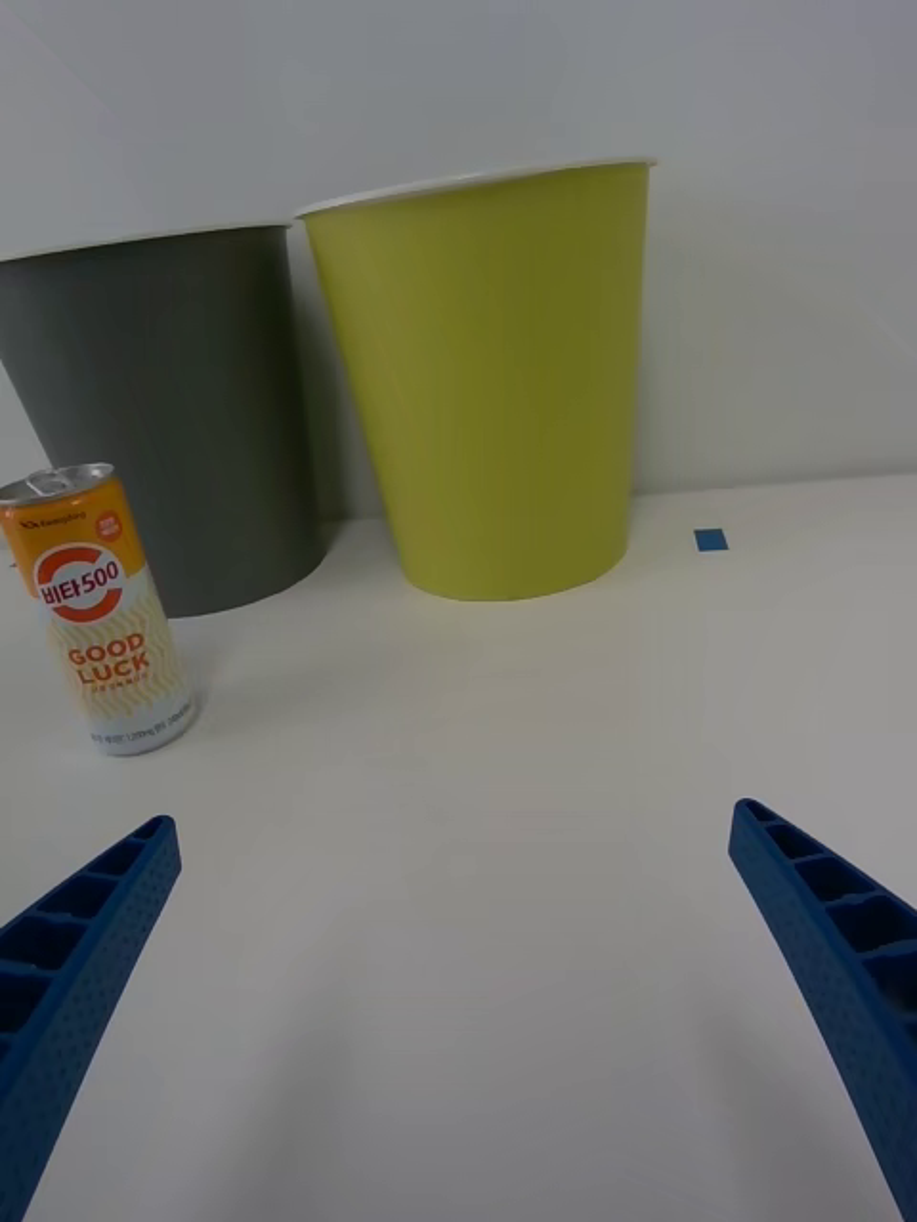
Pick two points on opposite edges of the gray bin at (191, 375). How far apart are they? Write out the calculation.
Actual span ≈ 23.2 cm
Edge pixels: (137, 242), (177, 616)
Span in pixels = √((177 − 137)² + (616 − 242)²) = 376 px
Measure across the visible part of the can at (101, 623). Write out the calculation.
Actual span ≈ 14.0 cm
Edge pixels: (50, 470), (144, 750)
Span in pixels = √((144 − 50)² + (750 − 470)²) = 295 px
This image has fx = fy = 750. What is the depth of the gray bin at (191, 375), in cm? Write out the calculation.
Distance from the camera = focal length × actual span / span in pixels = 750 × 23.2 / 376 = 46.3 cm
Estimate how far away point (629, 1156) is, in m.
0.18
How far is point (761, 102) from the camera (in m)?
0.46
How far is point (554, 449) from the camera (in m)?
0.42
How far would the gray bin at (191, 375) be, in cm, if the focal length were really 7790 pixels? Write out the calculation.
Distance from the camera = focal length × actual span / span in pixels = 7790 × 23.2 / 376 = 480.7 cm
